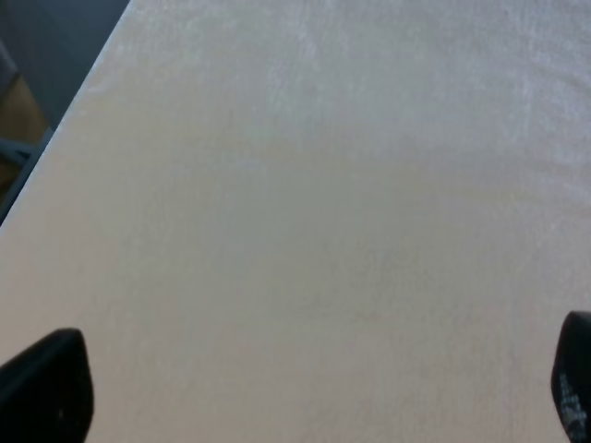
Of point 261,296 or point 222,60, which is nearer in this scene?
point 261,296

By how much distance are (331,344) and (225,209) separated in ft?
0.36

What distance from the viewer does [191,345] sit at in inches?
11.73

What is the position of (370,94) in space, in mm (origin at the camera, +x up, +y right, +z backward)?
(99, 54, -427)

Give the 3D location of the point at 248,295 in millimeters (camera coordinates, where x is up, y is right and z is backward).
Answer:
(-40, -29, -317)

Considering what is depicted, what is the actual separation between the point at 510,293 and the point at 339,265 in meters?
0.10

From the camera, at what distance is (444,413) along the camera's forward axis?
0.931 ft

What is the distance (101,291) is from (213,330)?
0.222 feet

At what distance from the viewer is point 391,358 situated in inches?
11.85

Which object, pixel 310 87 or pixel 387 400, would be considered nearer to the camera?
pixel 387 400

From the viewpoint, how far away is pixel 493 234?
35.3cm

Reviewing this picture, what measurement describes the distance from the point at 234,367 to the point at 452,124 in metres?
0.24

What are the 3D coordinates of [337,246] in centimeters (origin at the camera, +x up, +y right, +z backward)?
(-1.4, 2.3, -34.3)

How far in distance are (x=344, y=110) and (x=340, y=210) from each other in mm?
94

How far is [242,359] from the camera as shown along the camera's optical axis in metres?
0.29

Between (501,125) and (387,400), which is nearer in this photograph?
(387,400)

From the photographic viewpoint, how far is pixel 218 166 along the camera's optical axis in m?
0.37

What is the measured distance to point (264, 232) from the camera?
0.34m

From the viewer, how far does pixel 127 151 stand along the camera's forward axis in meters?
0.38

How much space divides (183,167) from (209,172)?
0.02 metres

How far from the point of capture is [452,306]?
0.32 m
